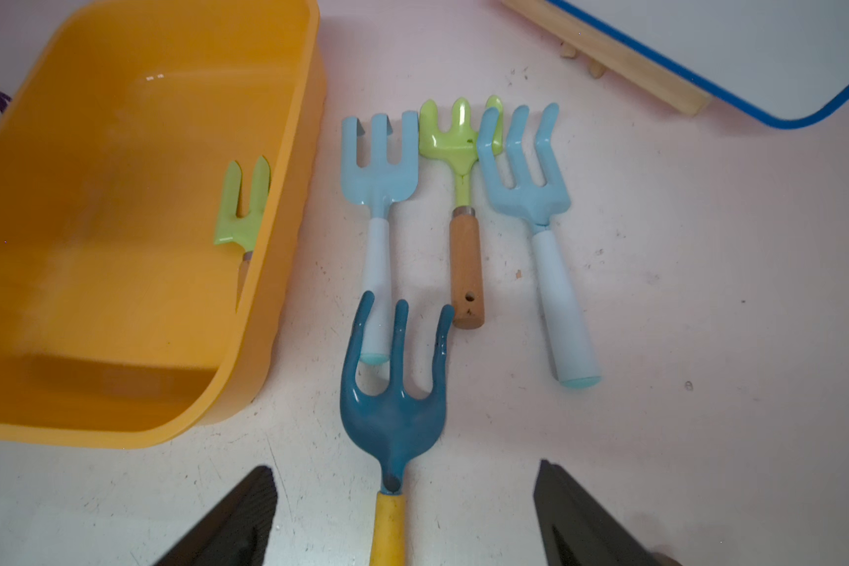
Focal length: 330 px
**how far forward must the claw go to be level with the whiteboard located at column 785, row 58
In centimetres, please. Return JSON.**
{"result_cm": 18.3}

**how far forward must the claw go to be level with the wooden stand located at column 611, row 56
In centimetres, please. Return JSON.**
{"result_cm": 26.2}

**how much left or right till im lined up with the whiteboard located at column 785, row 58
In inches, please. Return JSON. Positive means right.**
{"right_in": 9.1}

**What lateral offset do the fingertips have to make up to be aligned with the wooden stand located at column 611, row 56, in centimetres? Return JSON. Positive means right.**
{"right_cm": 16.2}

